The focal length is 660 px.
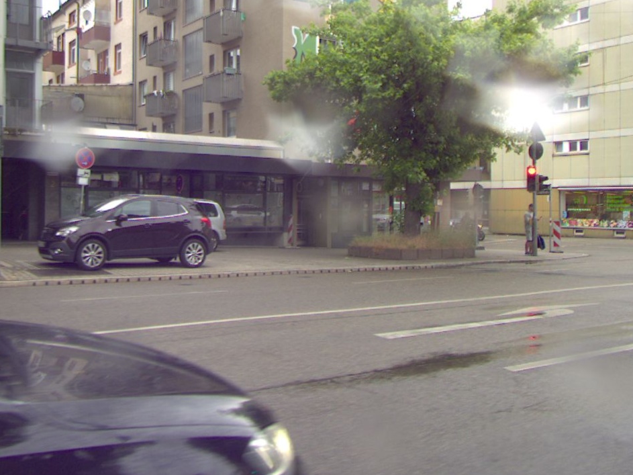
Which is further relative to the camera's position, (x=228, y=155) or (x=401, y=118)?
(x=228, y=155)

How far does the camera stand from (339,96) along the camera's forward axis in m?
20.7

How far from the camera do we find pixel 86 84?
121 feet

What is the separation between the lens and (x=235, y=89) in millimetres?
29574

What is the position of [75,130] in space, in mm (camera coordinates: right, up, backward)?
(-8304, 3544, -21663)

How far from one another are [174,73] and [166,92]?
108 cm

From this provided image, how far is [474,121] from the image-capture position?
2321 centimetres

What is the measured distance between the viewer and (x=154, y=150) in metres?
21.3

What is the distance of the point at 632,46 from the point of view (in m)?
47.5

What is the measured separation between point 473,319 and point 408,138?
13.4 m

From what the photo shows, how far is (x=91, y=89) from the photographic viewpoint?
3701 centimetres

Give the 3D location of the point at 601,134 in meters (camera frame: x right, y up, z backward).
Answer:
(19.09, 6.92, -49.27)

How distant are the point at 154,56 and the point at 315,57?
17.2 meters

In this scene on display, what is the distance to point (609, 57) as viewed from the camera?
48683 mm

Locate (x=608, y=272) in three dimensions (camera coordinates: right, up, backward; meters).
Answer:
(5.82, -0.65, -14.90)

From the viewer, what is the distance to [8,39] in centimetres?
1923

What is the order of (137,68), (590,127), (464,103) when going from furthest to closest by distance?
(590,127) → (137,68) → (464,103)

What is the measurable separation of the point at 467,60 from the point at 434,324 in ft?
37.9

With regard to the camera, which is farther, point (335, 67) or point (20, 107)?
point (20, 107)

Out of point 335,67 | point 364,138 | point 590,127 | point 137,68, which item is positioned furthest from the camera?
point 590,127

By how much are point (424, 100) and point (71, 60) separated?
33617mm

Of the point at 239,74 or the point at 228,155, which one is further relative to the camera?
the point at 239,74

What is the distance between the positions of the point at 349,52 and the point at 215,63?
13.2m
